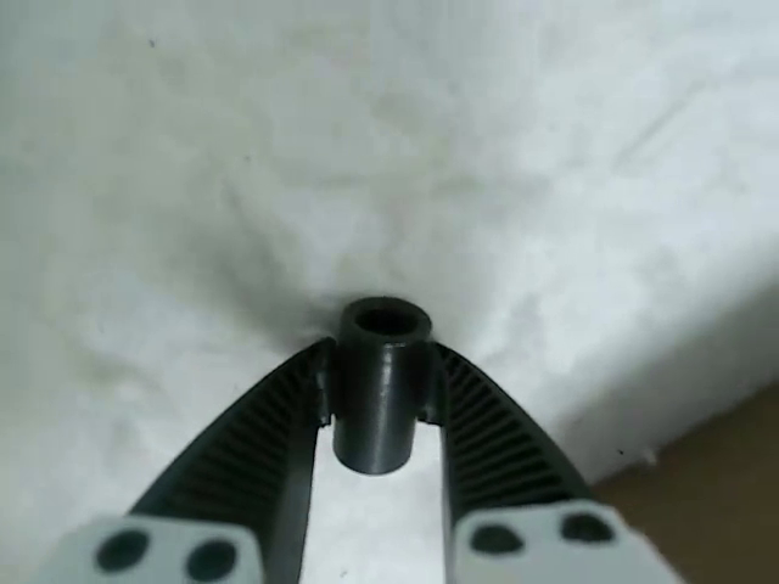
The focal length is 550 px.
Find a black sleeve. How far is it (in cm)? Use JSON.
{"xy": [380, 393], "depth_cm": 12.1}
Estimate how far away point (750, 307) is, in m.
0.137
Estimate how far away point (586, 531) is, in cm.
7.7
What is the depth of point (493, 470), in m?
0.090
